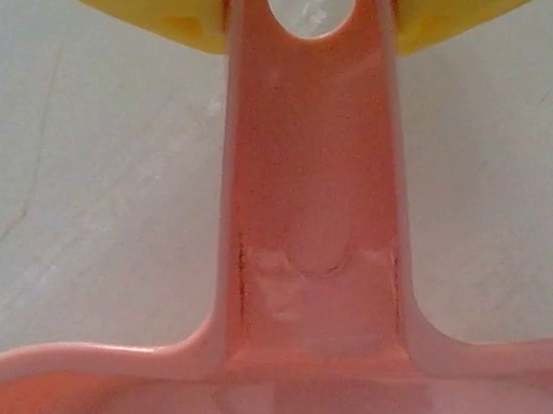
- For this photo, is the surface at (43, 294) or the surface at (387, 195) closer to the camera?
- the surface at (387, 195)
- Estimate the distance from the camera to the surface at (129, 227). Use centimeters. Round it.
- 12 centimetres
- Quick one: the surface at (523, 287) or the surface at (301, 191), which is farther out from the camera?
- the surface at (523, 287)
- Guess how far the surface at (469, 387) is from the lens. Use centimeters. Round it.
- 10 centimetres
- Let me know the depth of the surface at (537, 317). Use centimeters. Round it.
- 10 centimetres
